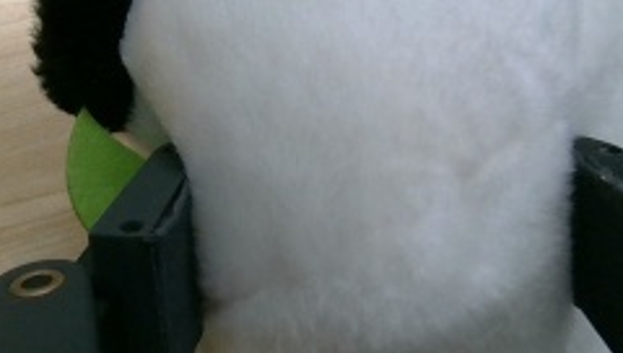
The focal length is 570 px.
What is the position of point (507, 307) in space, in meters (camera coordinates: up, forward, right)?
(-0.022, 0.094, 0.033)

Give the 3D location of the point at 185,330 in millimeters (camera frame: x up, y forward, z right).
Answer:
(-22, 82, -18)

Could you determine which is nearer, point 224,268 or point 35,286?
point 35,286

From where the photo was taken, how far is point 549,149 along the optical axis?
0.088 metres

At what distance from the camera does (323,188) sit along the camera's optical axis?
0.298ft

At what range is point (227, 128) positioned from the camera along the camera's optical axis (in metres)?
0.095

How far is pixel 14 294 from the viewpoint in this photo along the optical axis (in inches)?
2.70

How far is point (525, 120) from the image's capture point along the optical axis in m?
0.093

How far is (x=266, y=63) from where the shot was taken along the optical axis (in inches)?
3.62

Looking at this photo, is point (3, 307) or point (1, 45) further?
point (1, 45)

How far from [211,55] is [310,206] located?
0.100 ft

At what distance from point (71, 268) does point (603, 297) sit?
0.072 metres

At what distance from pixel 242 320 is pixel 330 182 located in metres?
0.029

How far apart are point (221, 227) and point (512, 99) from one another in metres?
0.052

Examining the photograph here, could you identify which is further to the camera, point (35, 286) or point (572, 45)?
point (572, 45)

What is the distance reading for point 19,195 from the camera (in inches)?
6.14

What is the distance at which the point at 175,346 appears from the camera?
0.252 ft

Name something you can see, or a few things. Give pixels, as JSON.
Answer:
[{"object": "black ear", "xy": [79, 32]}]
